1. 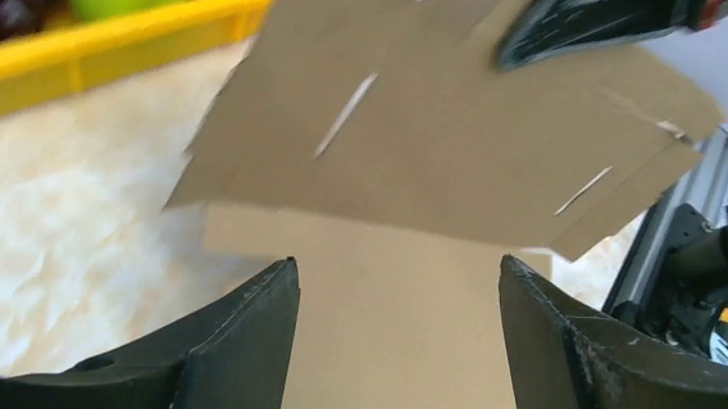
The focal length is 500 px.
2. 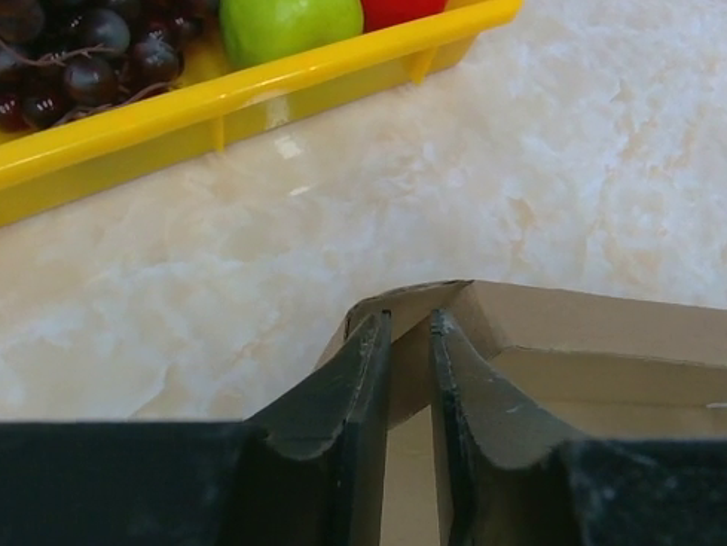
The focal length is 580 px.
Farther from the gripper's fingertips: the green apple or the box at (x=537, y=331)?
The green apple
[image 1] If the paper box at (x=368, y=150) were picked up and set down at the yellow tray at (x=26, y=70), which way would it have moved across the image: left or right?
Left
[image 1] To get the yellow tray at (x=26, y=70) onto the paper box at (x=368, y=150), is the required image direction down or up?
Down
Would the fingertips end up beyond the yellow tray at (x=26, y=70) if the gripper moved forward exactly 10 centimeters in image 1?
No
